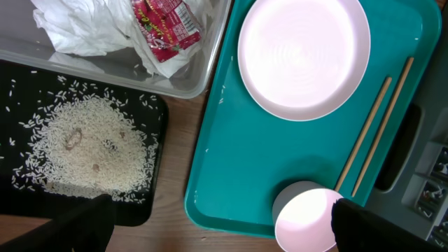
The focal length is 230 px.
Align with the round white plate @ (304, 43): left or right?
right
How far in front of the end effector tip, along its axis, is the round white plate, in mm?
267 mm
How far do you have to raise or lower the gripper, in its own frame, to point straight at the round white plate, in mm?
up: 38 mm
